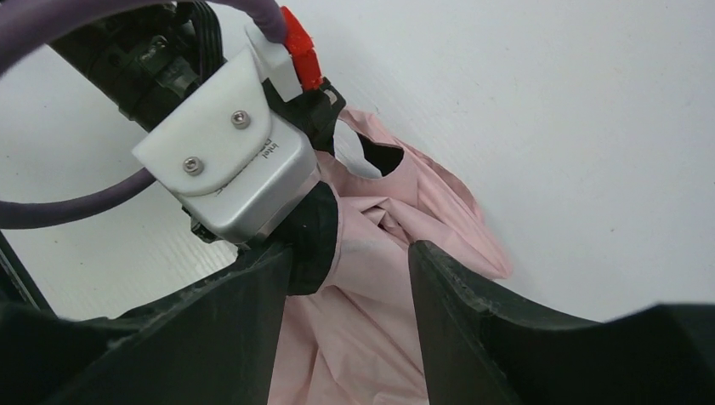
> what depth is the spot at (326,335) at
Approx. 9.2 inches.
> From the camera's point of view, is the spot at (456,16) more than 29 inches away?
No.
> distance from camera to the spot at (111,134)?
Approx. 12.1 inches.
> What's the depth to the spot at (428,25)?
Approx. 12.7 inches.
> camera to the spot at (689,259) distance pls
Approx. 11.1 inches.
